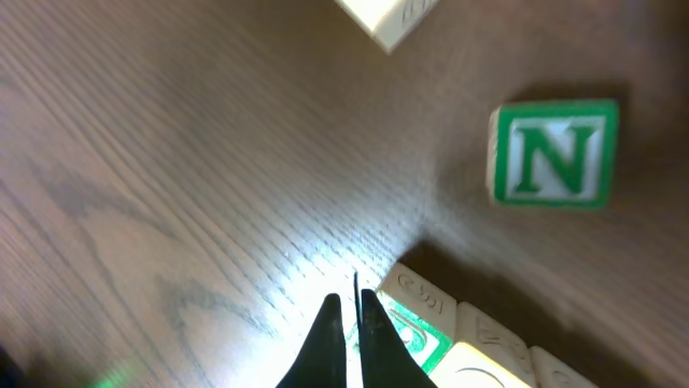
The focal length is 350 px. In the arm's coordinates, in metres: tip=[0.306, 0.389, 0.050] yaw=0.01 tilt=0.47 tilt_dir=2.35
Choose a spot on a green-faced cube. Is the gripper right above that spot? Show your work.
Green-faced cube: at (553, 138)
Where the gripper would land: (384, 264)
Gap right in the image ≈ 0.052 m
Gap up in the image ≈ 0.049 m
Image right, in the arm's axes = (cos(yaw), sin(yaw)) = (cos(0.01), sin(0.01)) = (1.000, 0.010)
Image up, in the arm's axes = (-sin(yaw), cos(yaw)) = (-0.010, 1.000)
Move = gap right · image right + gap up · image up = 0.052 · (1.000, 0.010) + 0.049 · (-0.010, 1.000) = (0.052, 0.050) m
Goal = tip + move = (0.306, 0.389) + (0.052, 0.050) = (0.358, 0.439) m
Length of the move = √(0.052² + 0.050²) = 0.072 m
Lined up (within 0.02 m)? 0.072 ≥ 0.02, so no
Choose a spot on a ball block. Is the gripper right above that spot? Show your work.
Ball block: at (553, 368)
Where the gripper would land: (384, 264)
Gap right in the image ≈ 0.064 m
Gap up in the image ≈ -0.032 m
Image right, in the arm's axes = (cos(yaw), sin(yaw)) = (cos(0.01), sin(0.01)) = (1.000, 0.010)
Image up, in the arm's axes = (-sin(yaw), cos(yaw)) = (-0.010, 1.000)
Move = gap right · image right + gap up · image up = 0.064 · (1.000, 0.010) + (-0.032) · (-0.010, 1.000) = (0.064, -0.031) m
Goal = tip + move = (0.306, 0.389) + (0.064, -0.031) = (0.370, 0.358) m
Length of the move = √(0.064² + (-0.031)²) = 0.071 m
Lined up (within 0.02 m)? 0.071 ≥ 0.02, so no
